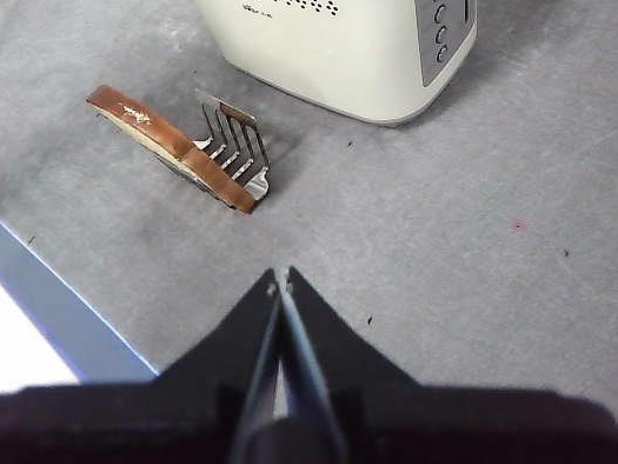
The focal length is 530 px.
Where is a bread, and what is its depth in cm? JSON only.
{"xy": [150, 128], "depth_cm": 37.5}
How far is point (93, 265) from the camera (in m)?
0.495
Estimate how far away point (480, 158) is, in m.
0.441
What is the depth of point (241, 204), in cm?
46.5
